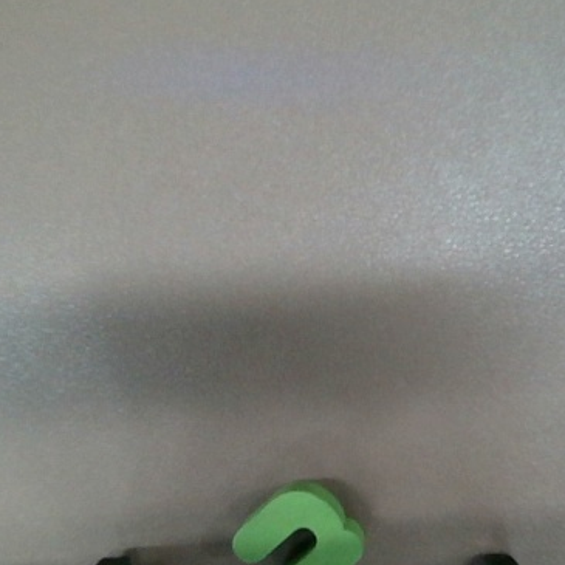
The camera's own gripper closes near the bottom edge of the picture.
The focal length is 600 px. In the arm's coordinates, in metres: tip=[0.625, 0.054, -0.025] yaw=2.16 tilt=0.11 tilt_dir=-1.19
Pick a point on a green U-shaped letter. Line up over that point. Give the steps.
Green U-shaped letter: at (330, 544)
Where the gripper would land: (310, 564)
Error right in the picture ≈ 0.009 m
Error up in the picture ≈ 0.018 m
Picture right, in the arm's axes = (cos(yaw), sin(yaw)) = (cos(2.16), sin(2.16)) = (-0.556, 0.831)
Picture up, in the arm's axes = (-sin(yaw), cos(yaw)) = (-0.831, -0.556)
Move = error right · picture right + error up · picture up = 0.009 · (-0.556, 0.831) + 0.018 · (-0.831, -0.556) = (-0.020, -0.003) m
Goal = tip + move = (0.625, 0.054) + (-0.020, -0.003) = (0.605, 0.051) m
Distance to move = √((-0.020)² + (-0.003)²) = 0.02022 m
Already lined up (within 0.02 m)? 0.02022 ≥ 0.02, so no
